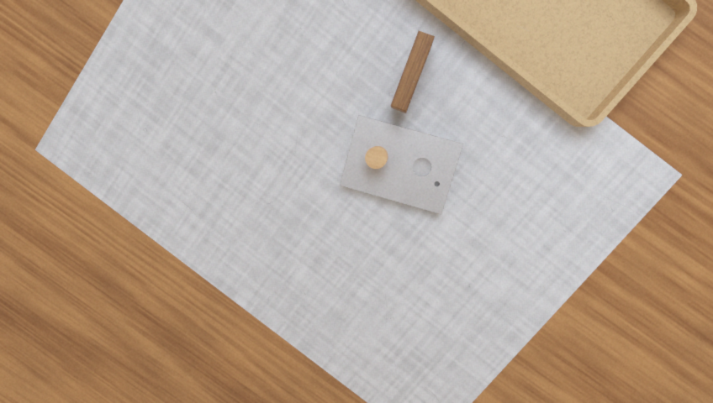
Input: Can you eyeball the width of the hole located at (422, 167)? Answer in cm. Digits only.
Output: 1.7
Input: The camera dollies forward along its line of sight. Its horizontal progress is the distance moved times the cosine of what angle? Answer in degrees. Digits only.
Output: 79
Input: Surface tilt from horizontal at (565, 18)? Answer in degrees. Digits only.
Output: 0
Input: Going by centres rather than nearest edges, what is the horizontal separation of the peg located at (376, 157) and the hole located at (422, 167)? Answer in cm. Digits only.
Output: 4.0
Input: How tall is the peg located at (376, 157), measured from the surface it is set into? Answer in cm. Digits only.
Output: 2.3
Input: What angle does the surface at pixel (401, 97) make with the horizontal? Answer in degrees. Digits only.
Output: 0
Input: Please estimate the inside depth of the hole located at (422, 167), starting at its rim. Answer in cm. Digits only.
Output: 0.5
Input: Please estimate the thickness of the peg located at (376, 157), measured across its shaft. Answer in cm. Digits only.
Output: 1.9
